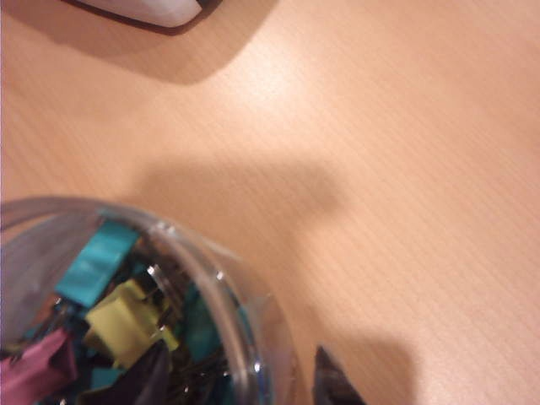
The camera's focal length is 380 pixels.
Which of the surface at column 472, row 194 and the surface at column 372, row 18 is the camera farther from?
The surface at column 372, row 18, I'd say.
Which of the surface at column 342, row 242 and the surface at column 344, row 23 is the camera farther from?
The surface at column 344, row 23, I'd say.
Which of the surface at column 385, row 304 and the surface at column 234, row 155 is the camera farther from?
The surface at column 234, row 155, I'd say.
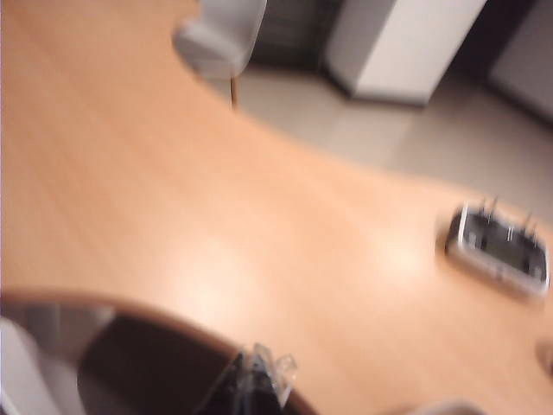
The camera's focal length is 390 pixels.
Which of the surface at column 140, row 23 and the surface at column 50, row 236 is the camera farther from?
The surface at column 140, row 23, I'd say.
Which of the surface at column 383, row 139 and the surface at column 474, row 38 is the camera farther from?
The surface at column 474, row 38, I'd say.
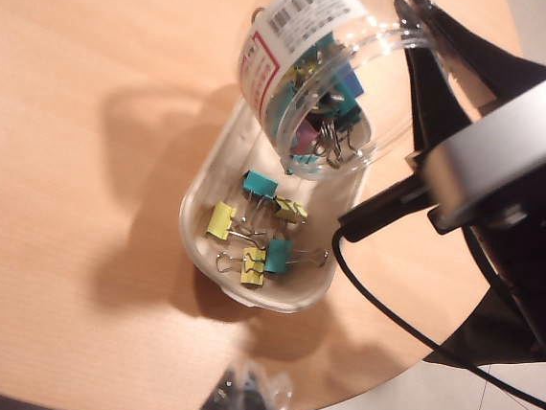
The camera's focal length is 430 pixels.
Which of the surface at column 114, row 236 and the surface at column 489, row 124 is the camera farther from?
The surface at column 114, row 236, I'd say.
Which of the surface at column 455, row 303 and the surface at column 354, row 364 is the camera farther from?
The surface at column 455, row 303, I'd say.
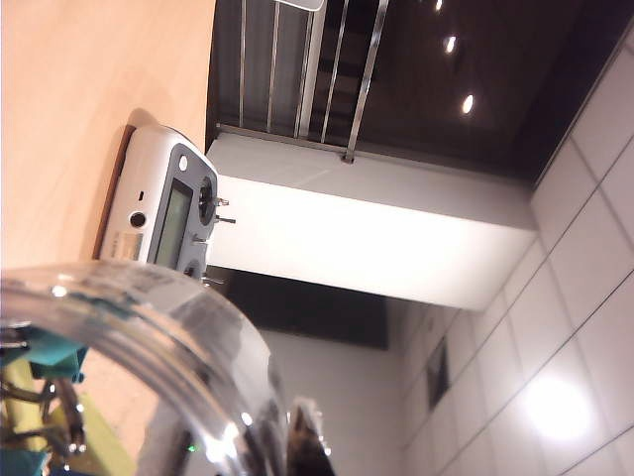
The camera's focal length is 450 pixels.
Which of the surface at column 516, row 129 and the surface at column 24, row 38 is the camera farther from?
The surface at column 516, row 129, I'd say.
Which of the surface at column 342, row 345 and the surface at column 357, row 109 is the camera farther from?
The surface at column 342, row 345, I'd say.
